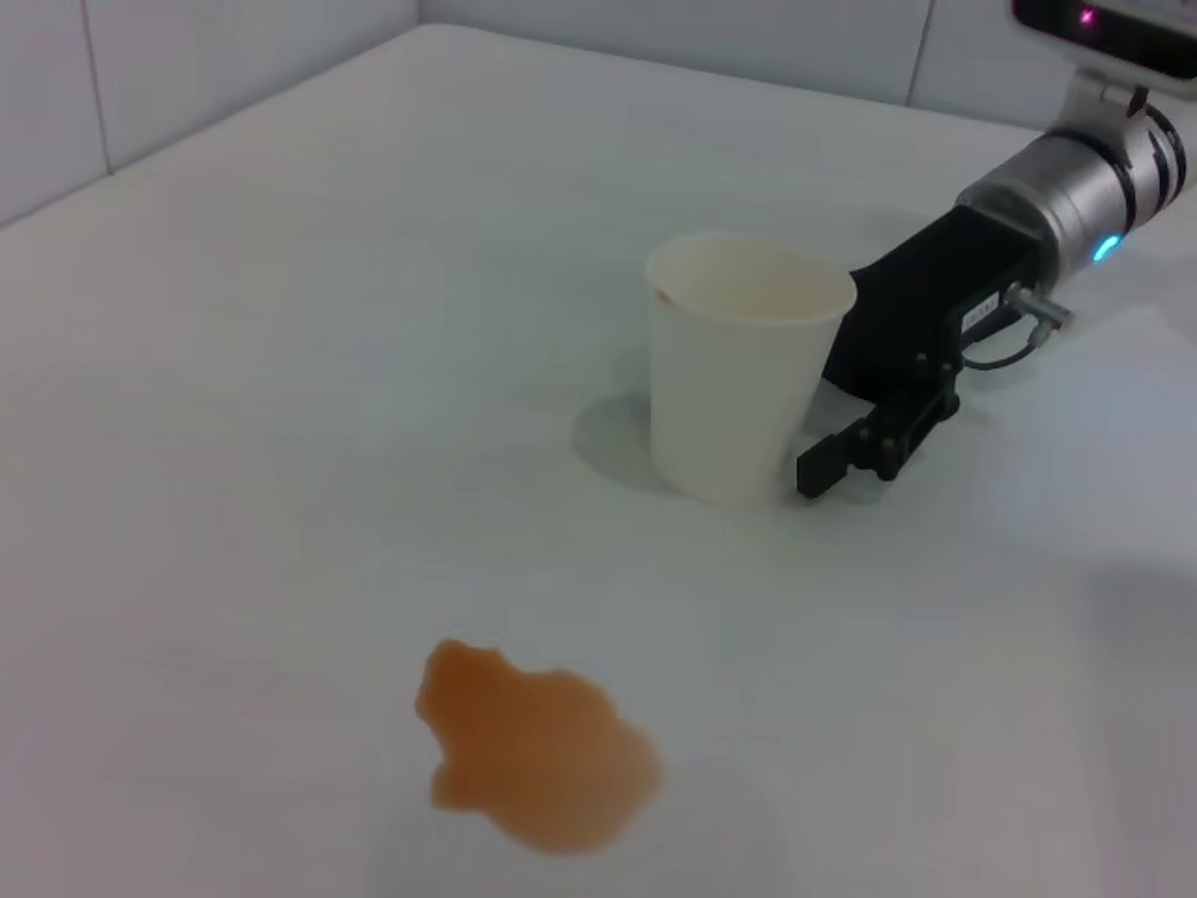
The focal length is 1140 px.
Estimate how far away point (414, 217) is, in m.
0.606
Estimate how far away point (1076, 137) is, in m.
0.474
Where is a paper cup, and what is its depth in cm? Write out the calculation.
Location: (734, 384)
Endpoints: (669, 483), (768, 240)
Size in the image = √((768 − 669)² + (483 − 240)²) = 262 px
Physical size ≈ 9.6 cm
Distance from the camera = focal length × physical size / size in the image = 1140 × 9.6 / 262 = 41.8 cm
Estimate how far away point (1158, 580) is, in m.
0.408
